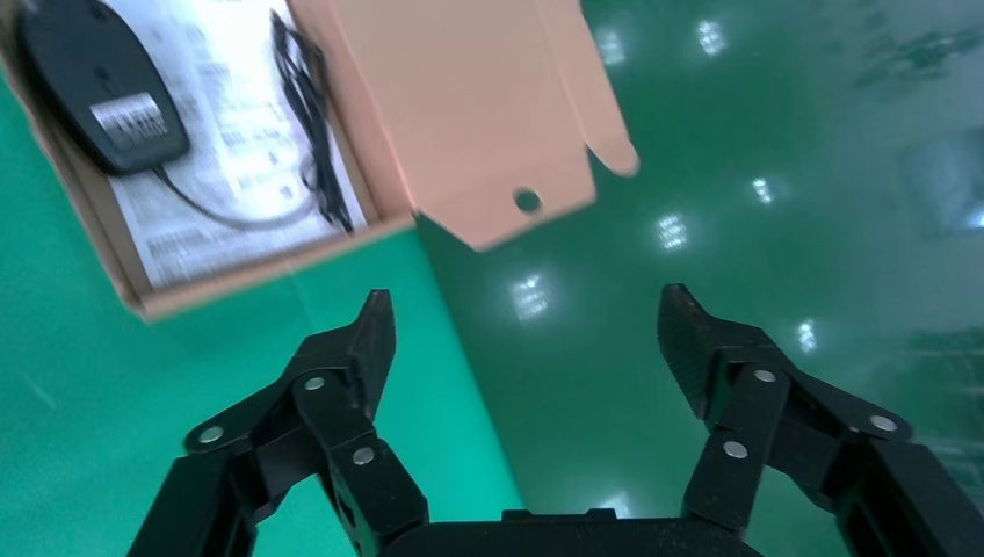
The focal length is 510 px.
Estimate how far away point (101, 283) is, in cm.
30.7
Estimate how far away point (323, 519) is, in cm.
35.9
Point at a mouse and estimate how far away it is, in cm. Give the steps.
Location: (93, 76)
Edges: (51, 111), (146, 51)
Span in pixels = sqrt((146 - 51)^2 + (111 - 51)^2) = 112 px
Real span ≈ 6.3 cm
Distance = focal length * real span / span in pixels = 510 * 6.3 / 112 = 28.7 cm
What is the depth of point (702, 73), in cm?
70.1
